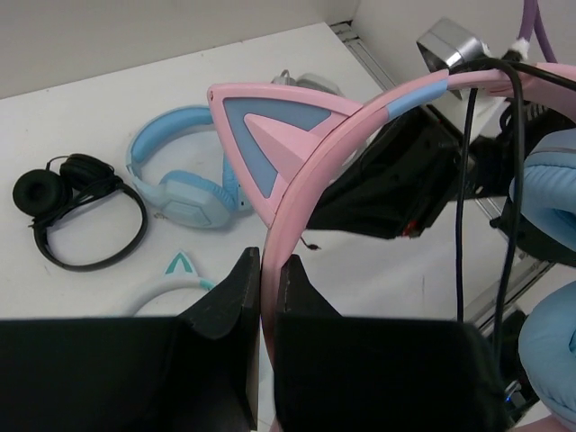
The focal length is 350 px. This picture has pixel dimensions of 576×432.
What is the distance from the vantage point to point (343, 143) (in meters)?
0.12

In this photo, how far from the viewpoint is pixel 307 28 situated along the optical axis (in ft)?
2.73

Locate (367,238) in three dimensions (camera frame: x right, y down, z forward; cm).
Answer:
(14.1, 3.5, 62.8)

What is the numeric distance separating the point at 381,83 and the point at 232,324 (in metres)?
0.86

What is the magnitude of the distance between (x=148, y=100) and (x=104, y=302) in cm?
36.9

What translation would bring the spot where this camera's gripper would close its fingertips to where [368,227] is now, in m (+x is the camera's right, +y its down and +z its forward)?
(0.074, -0.010, 0.150)

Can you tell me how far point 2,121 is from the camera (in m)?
0.56

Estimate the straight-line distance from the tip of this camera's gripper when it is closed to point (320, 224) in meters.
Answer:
0.15

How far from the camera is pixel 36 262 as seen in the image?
48.8cm

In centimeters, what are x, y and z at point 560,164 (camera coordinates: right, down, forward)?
(10.5, -2.1, 13.5)

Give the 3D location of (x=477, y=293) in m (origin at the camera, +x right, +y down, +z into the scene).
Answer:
(0.341, 0.134, 0.631)

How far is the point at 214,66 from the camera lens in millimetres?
715

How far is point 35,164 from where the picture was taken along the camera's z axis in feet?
1.79

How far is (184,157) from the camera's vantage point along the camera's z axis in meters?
0.61

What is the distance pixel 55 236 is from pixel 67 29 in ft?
1.05

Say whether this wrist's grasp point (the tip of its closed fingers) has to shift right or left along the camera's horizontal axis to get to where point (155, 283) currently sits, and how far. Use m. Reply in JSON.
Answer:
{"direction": "left", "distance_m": 0.178}

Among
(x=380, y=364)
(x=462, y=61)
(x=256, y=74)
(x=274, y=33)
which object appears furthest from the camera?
(x=274, y=33)

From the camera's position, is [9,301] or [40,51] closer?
[9,301]

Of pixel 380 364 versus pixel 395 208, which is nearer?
pixel 380 364

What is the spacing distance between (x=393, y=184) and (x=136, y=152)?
436 millimetres

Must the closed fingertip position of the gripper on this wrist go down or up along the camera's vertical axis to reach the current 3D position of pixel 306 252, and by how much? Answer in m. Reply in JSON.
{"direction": "down", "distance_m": 0.038}

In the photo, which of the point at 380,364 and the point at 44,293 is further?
the point at 44,293

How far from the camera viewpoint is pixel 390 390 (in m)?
0.03

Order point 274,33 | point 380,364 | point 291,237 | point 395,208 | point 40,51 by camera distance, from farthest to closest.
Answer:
point 274,33 > point 40,51 > point 395,208 > point 291,237 > point 380,364

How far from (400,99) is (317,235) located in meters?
0.50

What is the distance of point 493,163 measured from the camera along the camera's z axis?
11.24 inches

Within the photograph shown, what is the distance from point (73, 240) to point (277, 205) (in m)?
0.50
